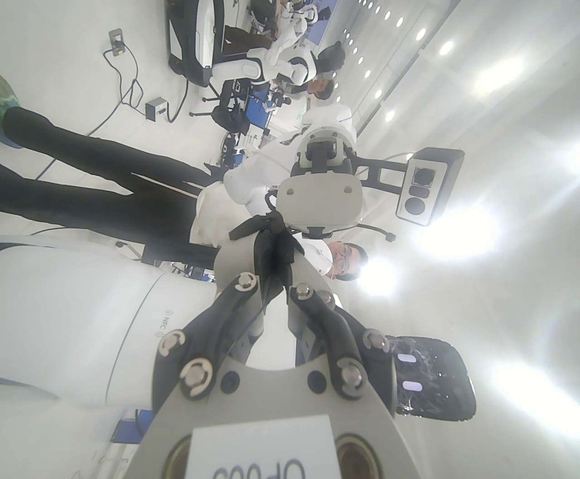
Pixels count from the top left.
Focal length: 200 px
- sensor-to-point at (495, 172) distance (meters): 3.20
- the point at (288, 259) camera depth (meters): 0.11
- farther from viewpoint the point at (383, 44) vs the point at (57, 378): point at (383, 44)
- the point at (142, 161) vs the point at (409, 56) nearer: point at (142, 161)
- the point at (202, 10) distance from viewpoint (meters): 1.55
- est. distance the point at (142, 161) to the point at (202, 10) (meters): 1.62
